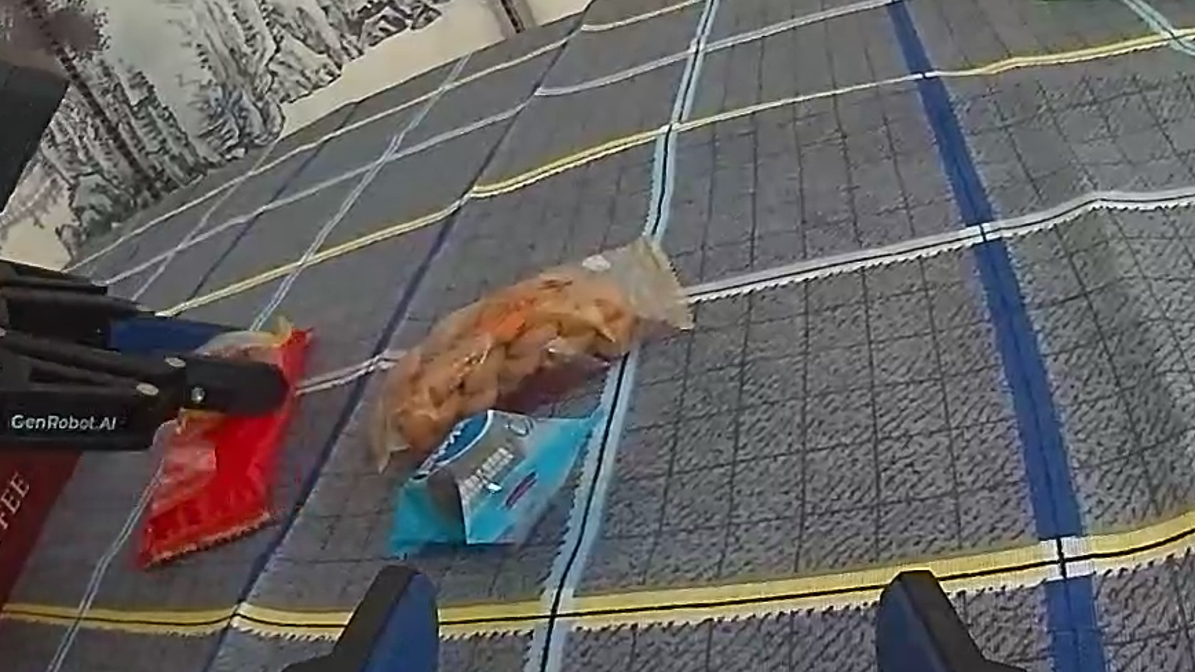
Q1. Setting something down next to the small blue snack packet at pixel (483, 486) but not between the red packet at pixel (216, 462) and the small blue snack packet at pixel (483, 486), which side of the small blue snack packet at pixel (483, 486) should it go, left or right?
A1. Right.

Q2. Which way, left or right, would the red packet at pixel (216, 462) travel in the picture if someone kicked it straight at the small blue snack packet at pixel (483, 486)?
A2. Right.

